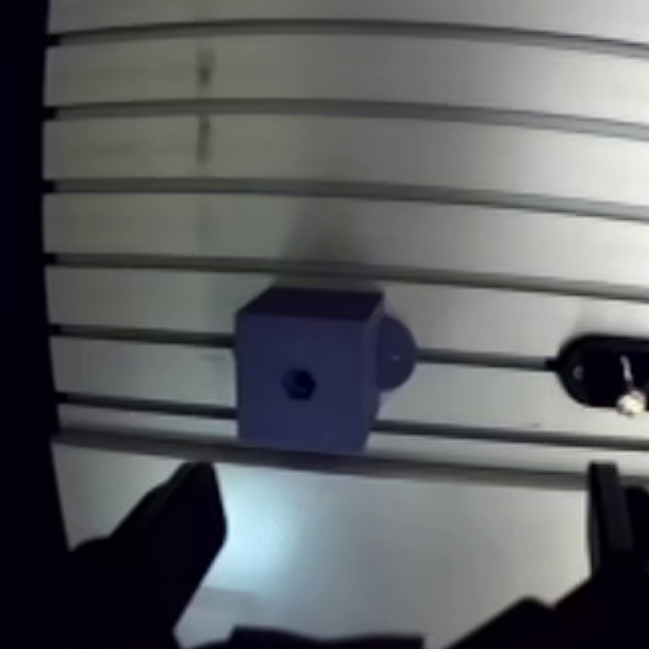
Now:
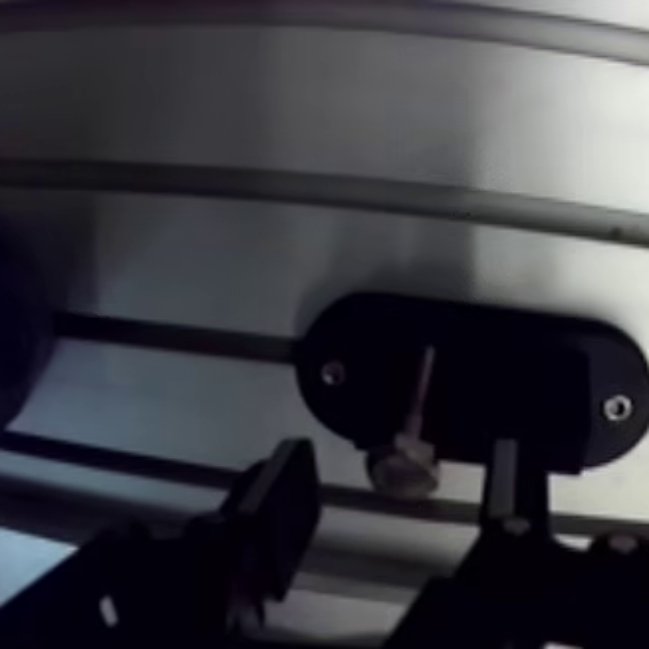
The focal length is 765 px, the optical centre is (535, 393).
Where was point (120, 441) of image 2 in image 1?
[446, 419]
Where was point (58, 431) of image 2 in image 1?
[405, 416]
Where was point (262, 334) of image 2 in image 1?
[540, 356]
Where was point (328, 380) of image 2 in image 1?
[576, 376]
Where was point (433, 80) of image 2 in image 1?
[623, 239]
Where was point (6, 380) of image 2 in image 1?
[386, 385]
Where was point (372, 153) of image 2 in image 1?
[596, 272]
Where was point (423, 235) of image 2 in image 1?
[618, 308]
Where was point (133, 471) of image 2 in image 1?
[450, 436]
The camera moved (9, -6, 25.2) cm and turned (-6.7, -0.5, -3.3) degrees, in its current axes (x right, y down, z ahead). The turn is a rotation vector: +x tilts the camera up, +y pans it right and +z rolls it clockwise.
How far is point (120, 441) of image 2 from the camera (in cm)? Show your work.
Same point in image 1: (446, 419)
Lens distortion: too large to triangulate
Depth ≈ 23.2 cm
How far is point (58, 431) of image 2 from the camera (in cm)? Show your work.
Same point in image 1: (405, 416)
Lens distortion: too large to triangulate
Depth ≈ 23.1 cm
